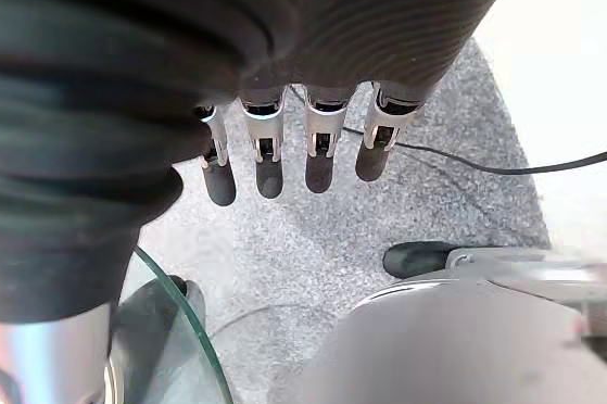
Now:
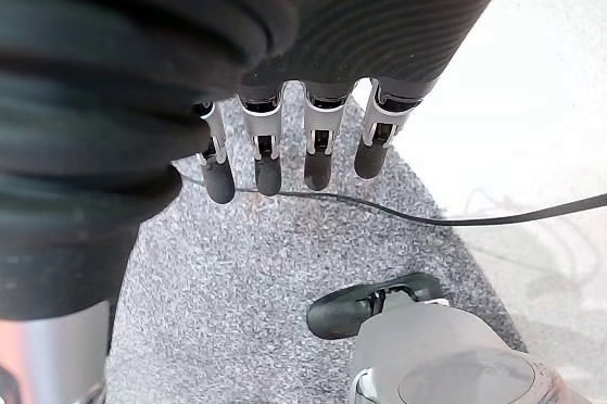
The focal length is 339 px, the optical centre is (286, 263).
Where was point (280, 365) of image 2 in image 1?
[347, 287]
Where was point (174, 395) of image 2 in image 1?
[251, 286]
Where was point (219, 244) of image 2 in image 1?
hidden
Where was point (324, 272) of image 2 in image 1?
[411, 222]
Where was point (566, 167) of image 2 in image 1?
out of view
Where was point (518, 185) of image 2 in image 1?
out of view
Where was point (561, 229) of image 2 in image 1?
out of view
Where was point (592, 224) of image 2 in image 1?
out of view
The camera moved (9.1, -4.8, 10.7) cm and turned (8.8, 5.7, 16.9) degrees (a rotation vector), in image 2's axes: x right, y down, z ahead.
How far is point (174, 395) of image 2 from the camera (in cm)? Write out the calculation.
Same point in image 1: (251, 286)
Lens distortion: small
Corrected for the turn = (251, 286) rotated by (-8.8, -5.7, -16.9) degrees = (232, 354)
Parallax in x = 232 - 174 = 58 px
Pixels from centre = 232 - 286 = -54 px
Depth = (focal length · move right - pixels from centre · move ahead) / parallax = (339 · 9.1 - (-54) · 10.7) / 58 = (3084.9 - (-577.8)) / 58 = 3662.7 / 58 = 63.1 cm
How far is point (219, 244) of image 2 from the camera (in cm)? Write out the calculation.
Same point in image 1: hidden, so can't triangulate
Depth by eye ≈ 61.0 cm
